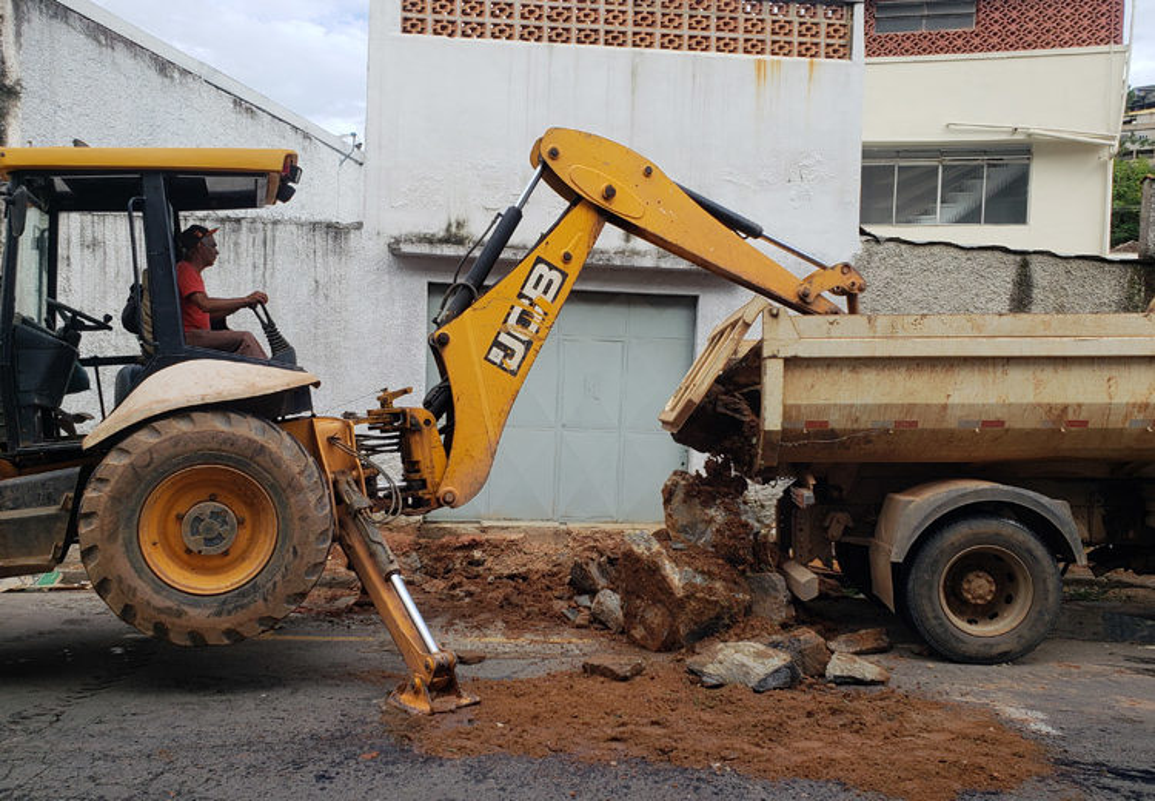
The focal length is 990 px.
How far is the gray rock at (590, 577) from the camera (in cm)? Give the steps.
Opposite edges: (569, 576), (611, 576)
Real size: about 29.0 cm
Size in pixels = 611 - 569 = 42 px
Distance from the camera = focal length * real size / size in pixels = 990 * 29.0 / 42 = 683.6 cm
